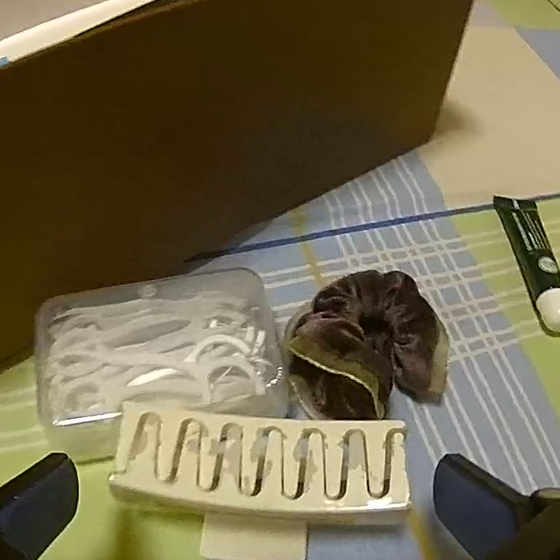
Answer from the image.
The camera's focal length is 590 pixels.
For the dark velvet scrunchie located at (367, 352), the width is 2.2 inches.
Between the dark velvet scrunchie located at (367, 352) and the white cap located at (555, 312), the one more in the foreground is the dark velvet scrunchie.
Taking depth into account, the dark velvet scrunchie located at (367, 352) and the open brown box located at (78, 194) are 4.2 inches apart.
